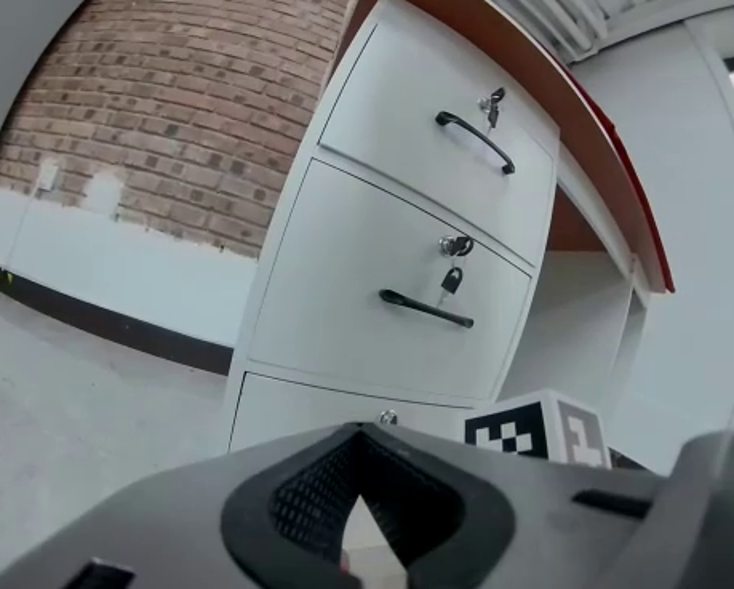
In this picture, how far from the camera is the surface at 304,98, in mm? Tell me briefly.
The depth of the surface at 304,98 is 676 mm.
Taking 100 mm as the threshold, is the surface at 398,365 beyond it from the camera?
Yes.
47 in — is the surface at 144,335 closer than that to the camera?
Yes.
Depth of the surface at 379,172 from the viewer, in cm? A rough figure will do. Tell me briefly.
The surface at 379,172 lies at roughly 20 cm from the camera.
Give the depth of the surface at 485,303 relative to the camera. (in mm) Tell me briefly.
The camera sees the surface at 485,303 at a depth of 265 mm.
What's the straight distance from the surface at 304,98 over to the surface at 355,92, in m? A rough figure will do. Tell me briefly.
Straight-line distance, the surface at 304,98 to the surface at 355,92: 0.71 m.
